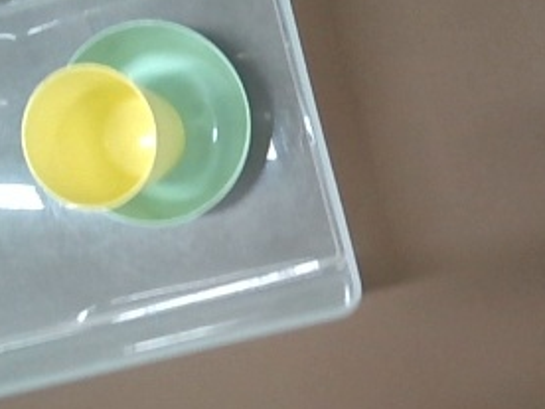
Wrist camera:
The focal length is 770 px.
The span of the yellow cup @ column 99, row 137 from edge to edge is 8 cm.
Looking through the camera, the yellow cup @ column 99, row 137 is about 46 cm away.
